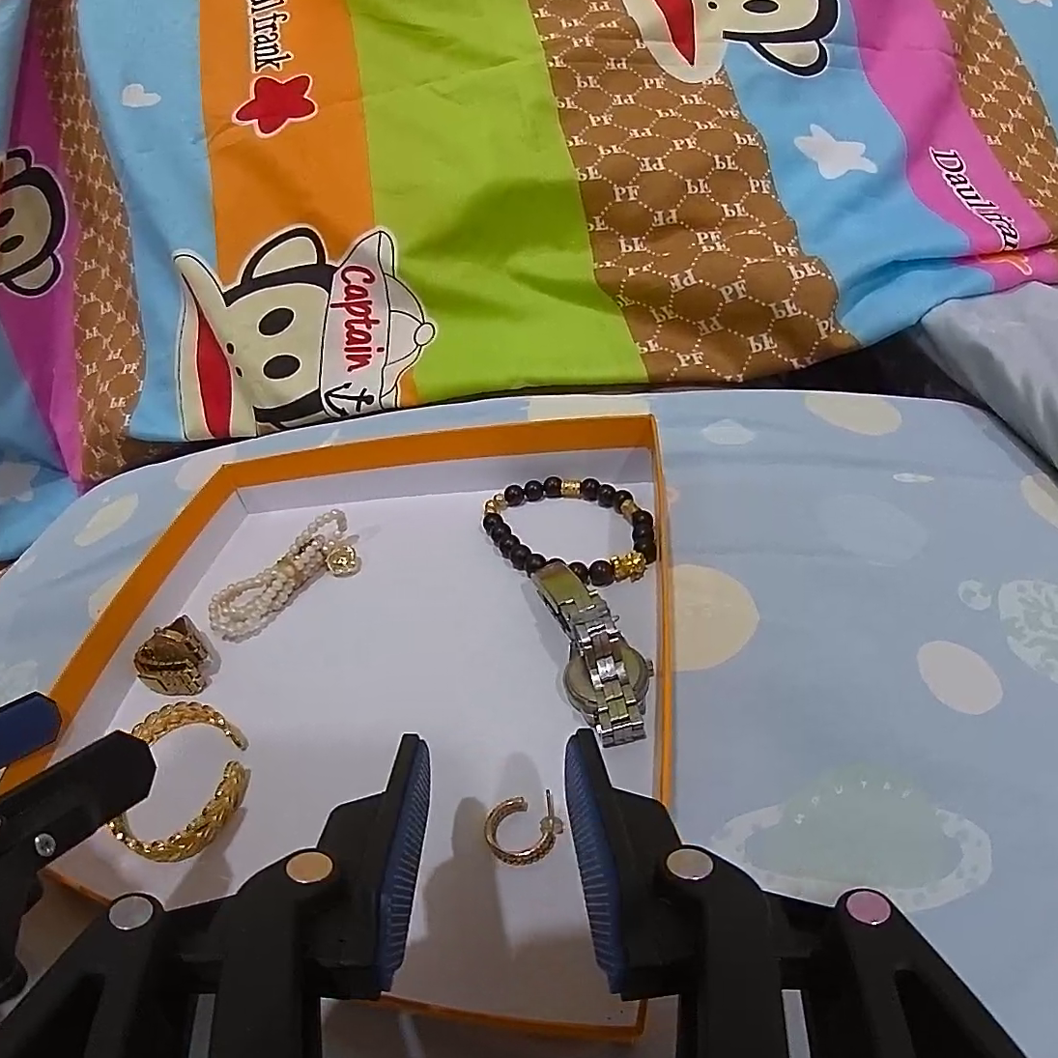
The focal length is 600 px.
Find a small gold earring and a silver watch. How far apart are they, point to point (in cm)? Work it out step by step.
Small gold earring: at (506, 809), depth ≈ 14.6 cm
Silver watch: at (609, 673), depth ≈ 16.1 cm
Difference across the image ≈ 4.3 cm
Depth difference = 16.1 − 14.6 = 1.5 cm
Distance = √(difference across the image² + depth difference²) = √(4.3² + 1.5²) = 4.6 cm
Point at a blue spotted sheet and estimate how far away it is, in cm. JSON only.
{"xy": [930, 696], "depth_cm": 13.8}
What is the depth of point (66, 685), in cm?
18.0
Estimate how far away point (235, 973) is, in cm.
5.6
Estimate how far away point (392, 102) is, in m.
0.334
